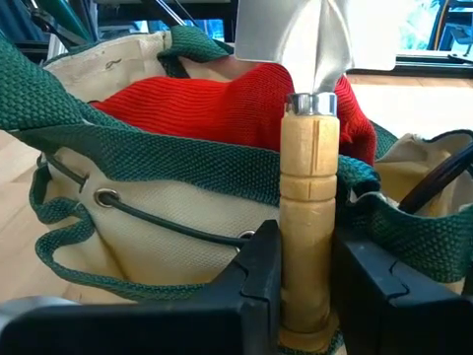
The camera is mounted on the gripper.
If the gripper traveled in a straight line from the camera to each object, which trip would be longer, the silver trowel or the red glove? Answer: the red glove
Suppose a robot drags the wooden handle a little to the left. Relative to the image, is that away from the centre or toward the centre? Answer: toward the centre
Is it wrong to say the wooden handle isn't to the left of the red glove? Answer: no
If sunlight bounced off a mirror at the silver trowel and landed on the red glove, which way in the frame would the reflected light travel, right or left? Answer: left
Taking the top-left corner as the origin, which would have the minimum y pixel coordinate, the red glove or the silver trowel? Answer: the silver trowel
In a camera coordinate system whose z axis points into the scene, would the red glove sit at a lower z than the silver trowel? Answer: no
